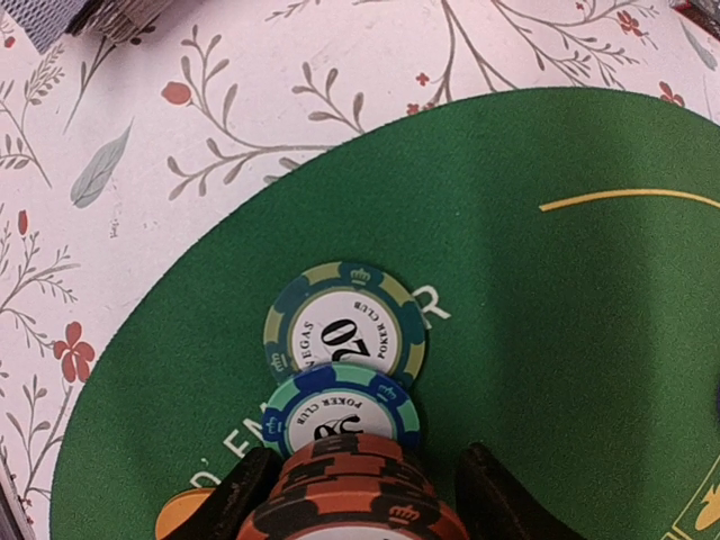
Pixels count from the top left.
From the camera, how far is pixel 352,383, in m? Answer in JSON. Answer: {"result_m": 0.087}
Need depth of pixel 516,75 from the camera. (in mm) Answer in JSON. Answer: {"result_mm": 101}
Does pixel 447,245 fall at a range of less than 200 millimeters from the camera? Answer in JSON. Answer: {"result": true}
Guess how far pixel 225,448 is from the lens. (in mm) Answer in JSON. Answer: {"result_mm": 93}
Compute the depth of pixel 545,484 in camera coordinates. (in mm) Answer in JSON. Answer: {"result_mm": 97}
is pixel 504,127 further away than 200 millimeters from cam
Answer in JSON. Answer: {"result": false}
